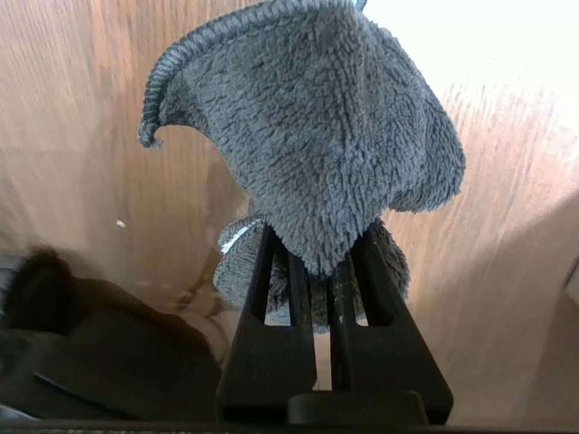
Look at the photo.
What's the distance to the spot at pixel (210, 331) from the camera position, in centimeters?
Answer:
Somewhere near 57.5 cm.
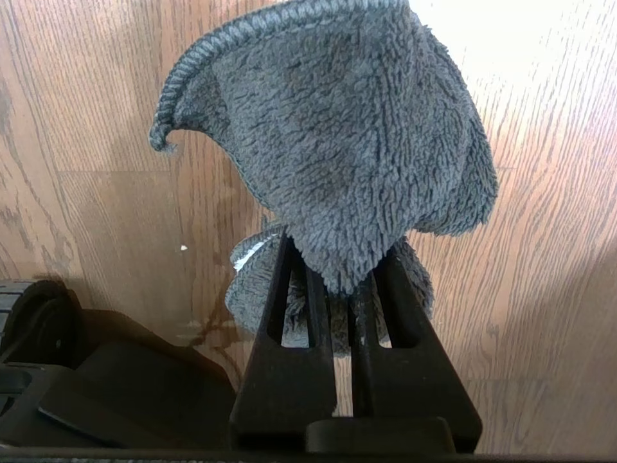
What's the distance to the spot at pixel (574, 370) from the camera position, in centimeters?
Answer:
Somewhere near 58.1 cm.
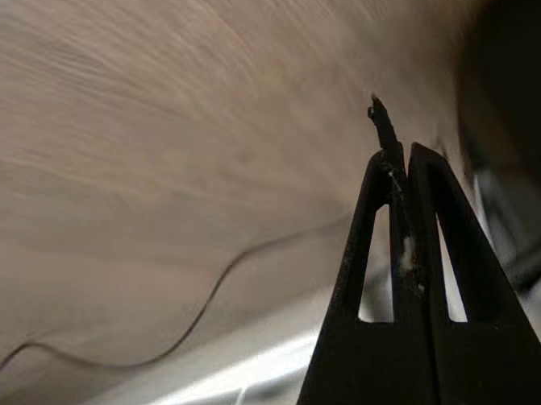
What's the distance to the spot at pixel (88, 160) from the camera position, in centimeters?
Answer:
Somewhere near 47.4 cm.
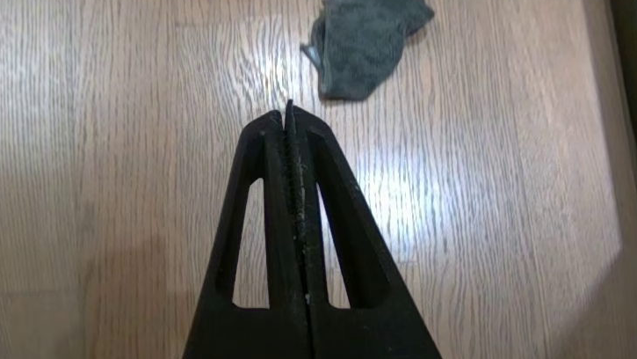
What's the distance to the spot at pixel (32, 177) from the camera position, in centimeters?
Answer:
Somewhere near 60.7 cm.
